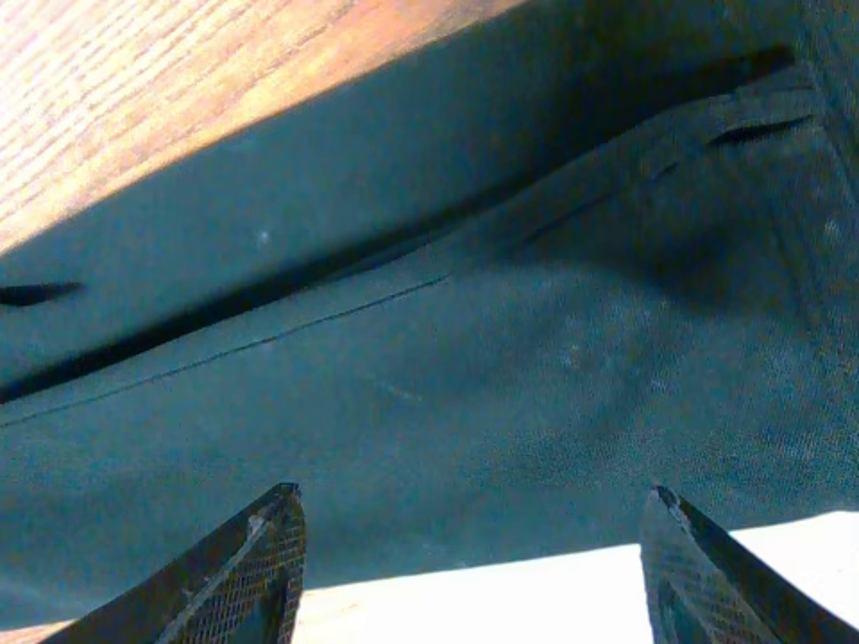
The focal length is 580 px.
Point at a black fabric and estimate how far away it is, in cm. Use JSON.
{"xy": [433, 306], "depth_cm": 19.7}
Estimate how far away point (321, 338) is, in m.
0.209
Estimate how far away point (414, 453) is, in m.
0.207
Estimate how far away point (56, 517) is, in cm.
26.1
